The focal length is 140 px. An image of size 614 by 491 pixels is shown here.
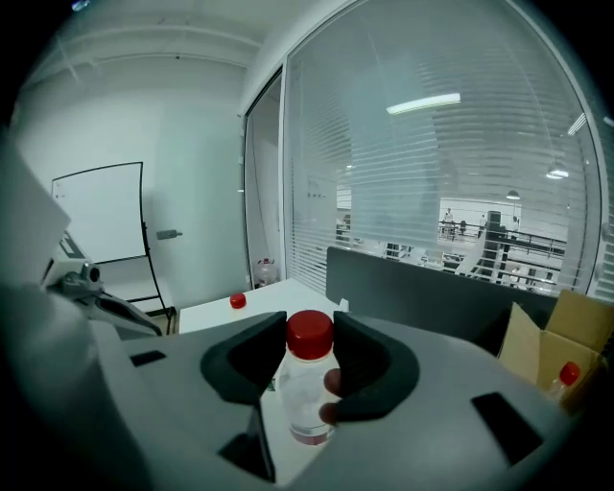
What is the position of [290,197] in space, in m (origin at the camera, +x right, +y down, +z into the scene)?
(-0.107, -0.256, 0.826)

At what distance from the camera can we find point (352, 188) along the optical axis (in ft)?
1.75

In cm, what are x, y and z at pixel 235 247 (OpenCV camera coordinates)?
(-82.3, 8.3, 152.7)

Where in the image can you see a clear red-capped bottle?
(308, 389)

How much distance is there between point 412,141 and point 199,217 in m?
1.65

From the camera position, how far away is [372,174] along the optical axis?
46.1cm

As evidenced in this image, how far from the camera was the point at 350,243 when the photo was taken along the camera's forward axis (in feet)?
1.89

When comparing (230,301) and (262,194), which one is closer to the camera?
(230,301)

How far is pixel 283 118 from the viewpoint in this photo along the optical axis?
743mm

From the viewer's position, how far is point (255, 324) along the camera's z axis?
0.07 metres

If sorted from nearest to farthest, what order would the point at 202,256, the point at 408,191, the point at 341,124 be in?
the point at 408,191 → the point at 341,124 → the point at 202,256

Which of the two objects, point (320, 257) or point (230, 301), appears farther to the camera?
point (320, 257)

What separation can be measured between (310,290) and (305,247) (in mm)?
224

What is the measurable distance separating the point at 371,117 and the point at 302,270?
78.0 cm

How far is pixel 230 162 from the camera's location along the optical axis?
4.474 ft

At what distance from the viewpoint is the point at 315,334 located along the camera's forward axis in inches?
3.44

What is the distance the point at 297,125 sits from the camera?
686mm

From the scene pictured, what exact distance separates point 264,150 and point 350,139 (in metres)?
1.83
